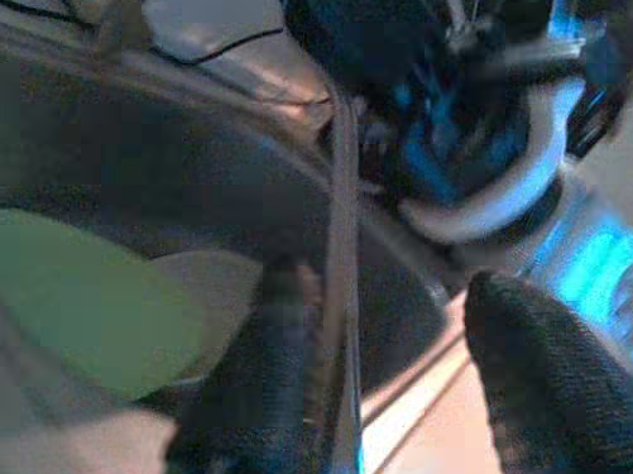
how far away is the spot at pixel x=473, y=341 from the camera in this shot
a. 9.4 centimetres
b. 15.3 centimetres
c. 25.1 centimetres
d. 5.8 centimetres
a
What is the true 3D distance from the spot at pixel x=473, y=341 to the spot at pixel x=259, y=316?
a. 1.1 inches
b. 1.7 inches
b
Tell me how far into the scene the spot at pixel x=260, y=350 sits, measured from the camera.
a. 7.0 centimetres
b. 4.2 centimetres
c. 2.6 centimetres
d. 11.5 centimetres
a
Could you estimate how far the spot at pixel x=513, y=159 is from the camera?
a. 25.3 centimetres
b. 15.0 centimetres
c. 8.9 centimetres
b
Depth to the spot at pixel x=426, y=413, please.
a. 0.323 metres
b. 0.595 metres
a
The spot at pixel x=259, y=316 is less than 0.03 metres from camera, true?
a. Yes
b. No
b
